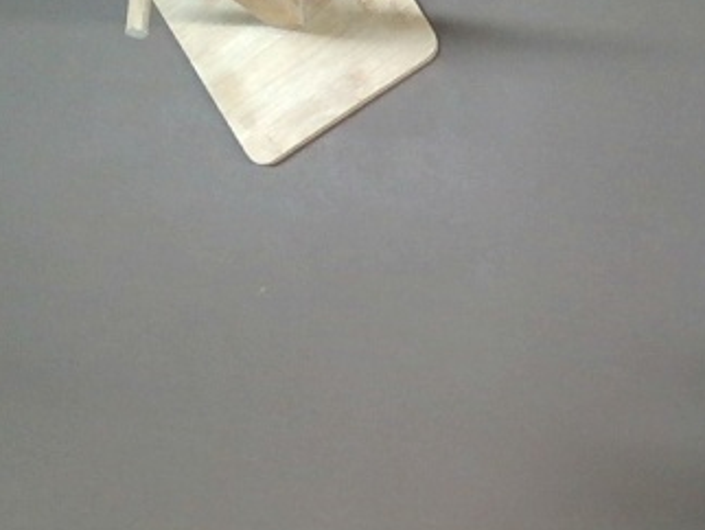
Seen from the camera, the point at column 213, row 443 lies at a depth of 66.4 centimeters.
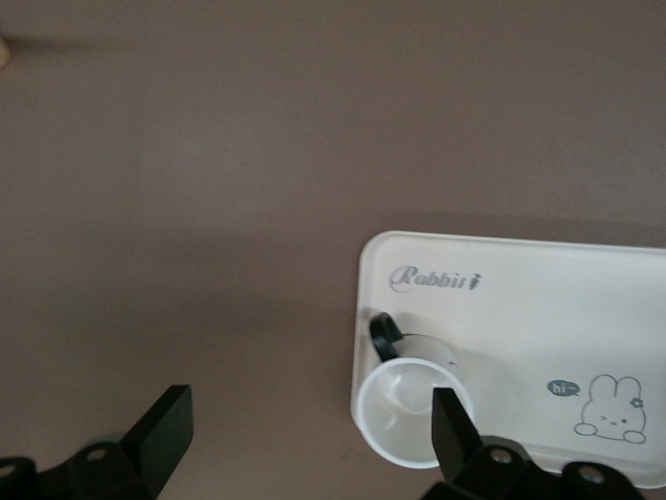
Seen from the camera, the point at column 327, row 255 lies at a depth of 42.8 centimeters.
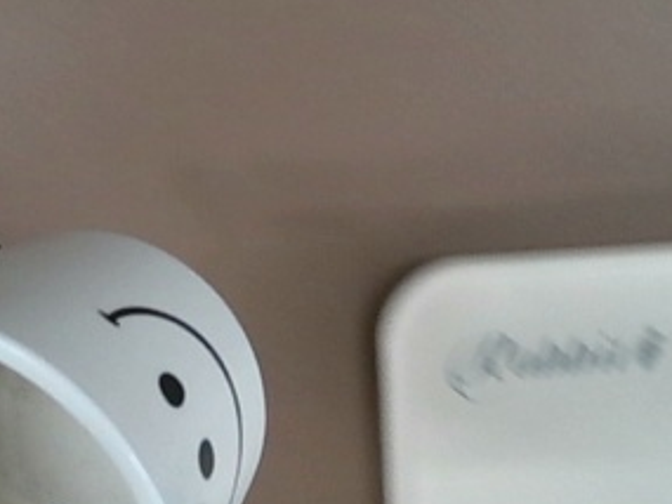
Seen from the camera, the point at column 293, row 243 lies at a depth of 38.4 centimeters.
